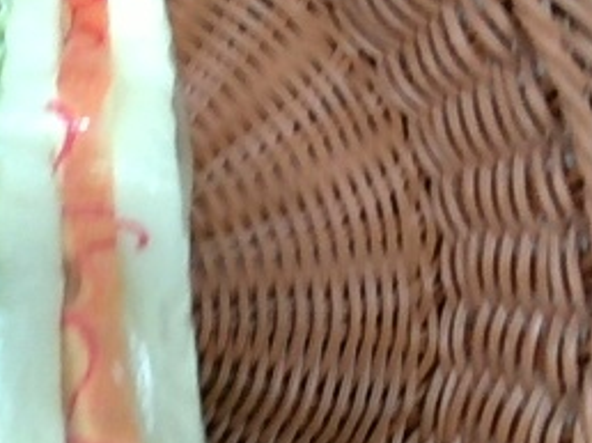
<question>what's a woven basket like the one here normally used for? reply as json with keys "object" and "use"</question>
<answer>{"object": "woven basket", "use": "holding or carrying things"}</answer>
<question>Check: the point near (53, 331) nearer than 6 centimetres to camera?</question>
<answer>no</answer>
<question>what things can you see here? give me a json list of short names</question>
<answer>["brown woven basket", "pale item with an orange stripe and red squiggles"]</answer>
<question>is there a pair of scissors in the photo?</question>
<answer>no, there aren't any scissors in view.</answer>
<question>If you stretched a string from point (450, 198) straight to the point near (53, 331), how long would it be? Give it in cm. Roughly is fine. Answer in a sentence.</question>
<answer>It's about 13 centimetres.</answer>
